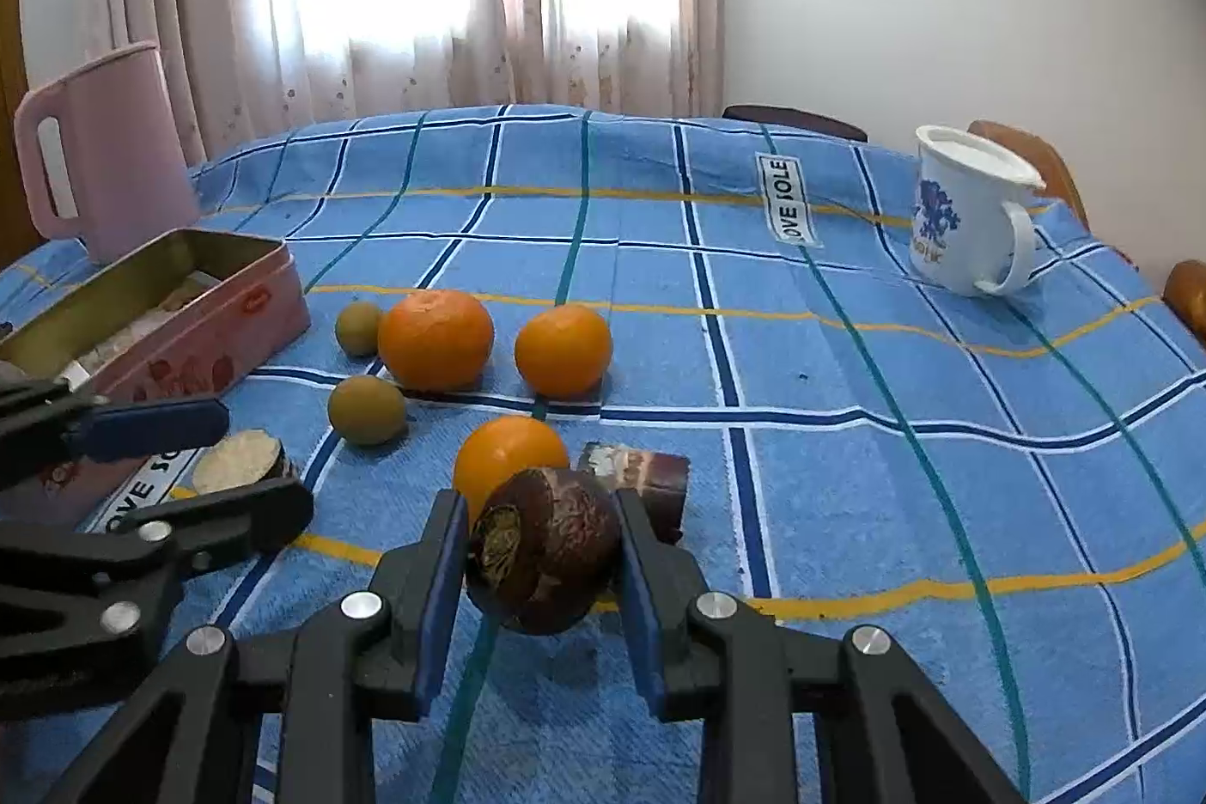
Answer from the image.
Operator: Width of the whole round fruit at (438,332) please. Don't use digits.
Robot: Five centimetres.
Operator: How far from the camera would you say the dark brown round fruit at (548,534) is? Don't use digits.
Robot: Ten centimetres.
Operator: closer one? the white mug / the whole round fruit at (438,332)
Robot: The whole round fruit.
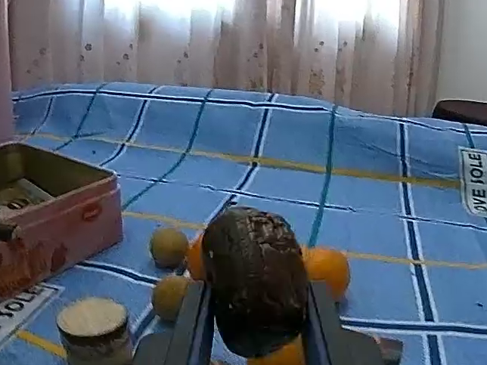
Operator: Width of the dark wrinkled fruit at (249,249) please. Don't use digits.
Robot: Two centimetres.
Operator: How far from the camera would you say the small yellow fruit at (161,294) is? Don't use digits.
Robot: Twenty-three centimetres.
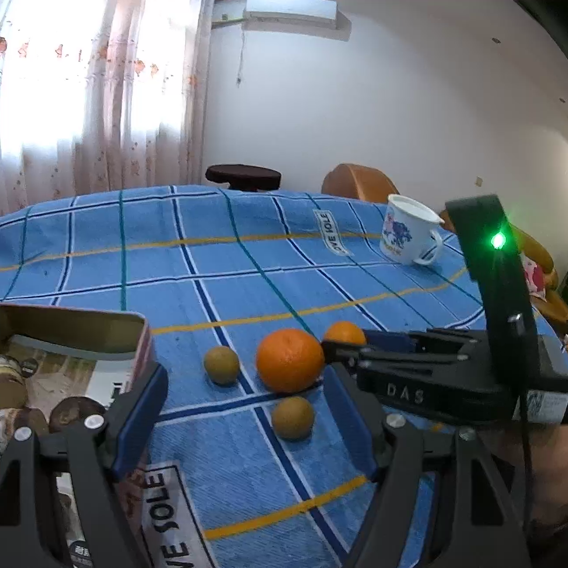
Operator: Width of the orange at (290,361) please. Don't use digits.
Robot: Five centimetres.
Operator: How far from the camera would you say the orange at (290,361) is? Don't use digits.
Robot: Seventeen centimetres.
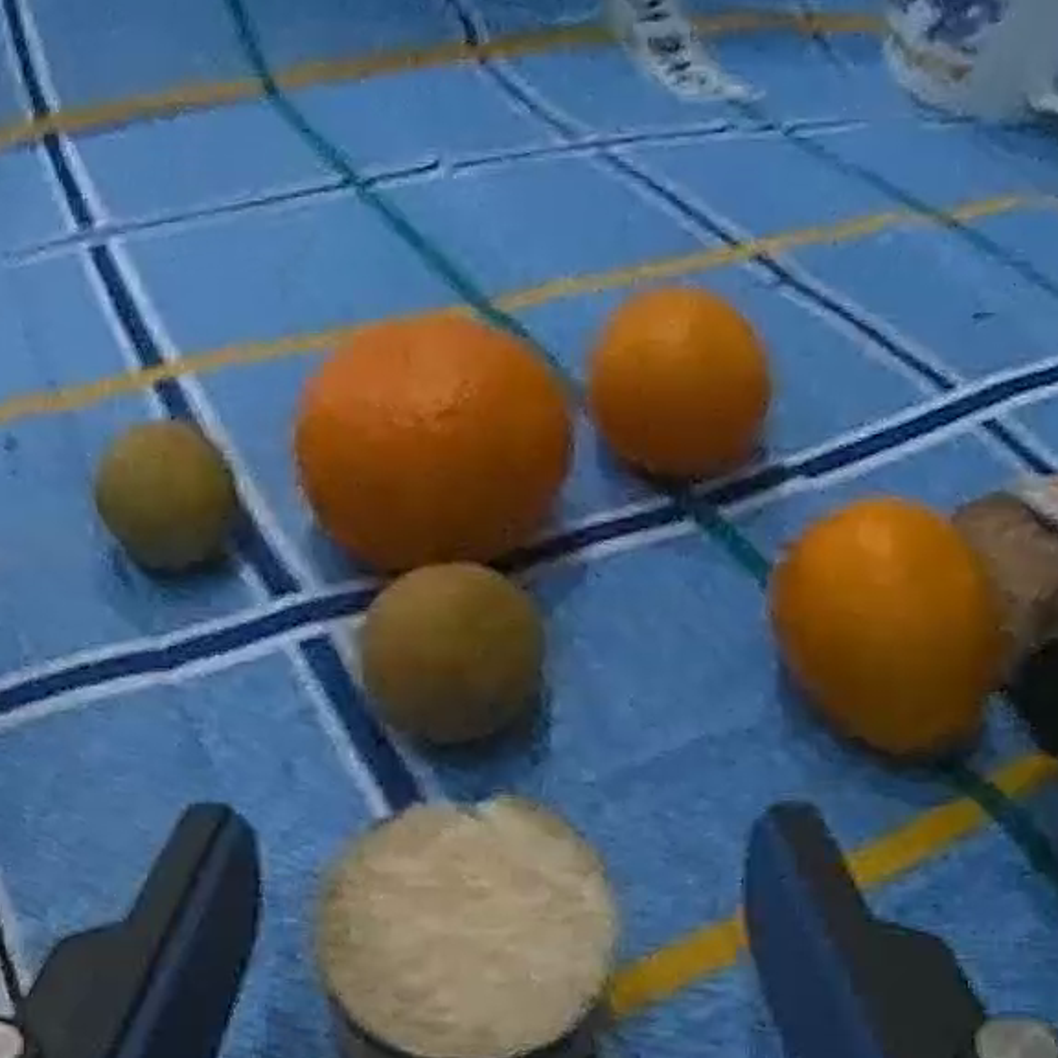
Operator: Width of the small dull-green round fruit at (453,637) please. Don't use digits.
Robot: Three centimetres.
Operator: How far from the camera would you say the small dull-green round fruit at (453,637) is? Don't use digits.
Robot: Sixteen centimetres.
